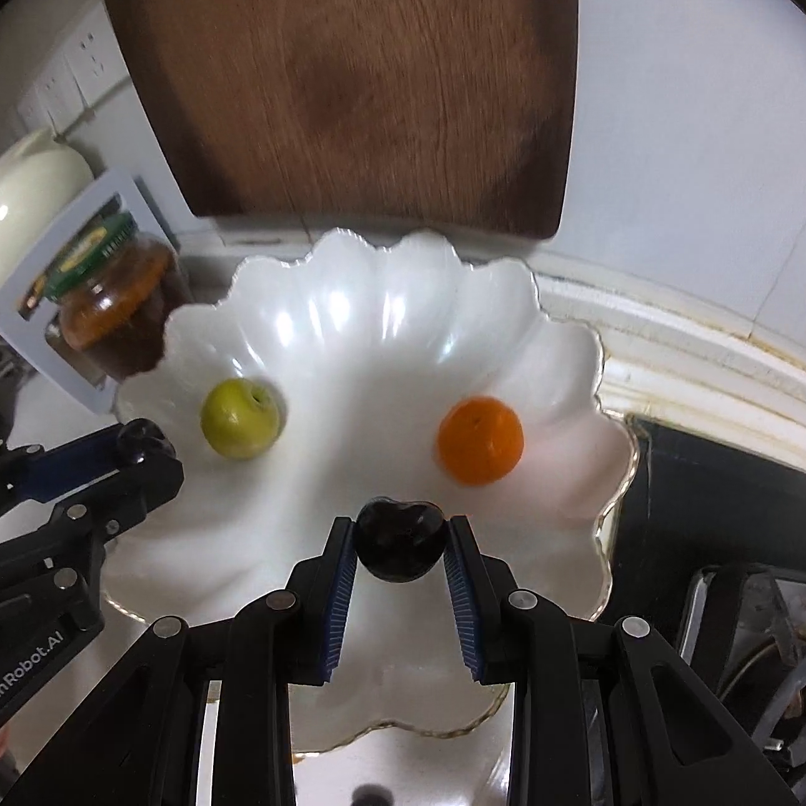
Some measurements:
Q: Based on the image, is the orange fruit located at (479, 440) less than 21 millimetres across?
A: no
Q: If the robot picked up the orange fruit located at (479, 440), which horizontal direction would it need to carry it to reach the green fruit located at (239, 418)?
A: left
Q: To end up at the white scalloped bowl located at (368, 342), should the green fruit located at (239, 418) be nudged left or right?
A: right
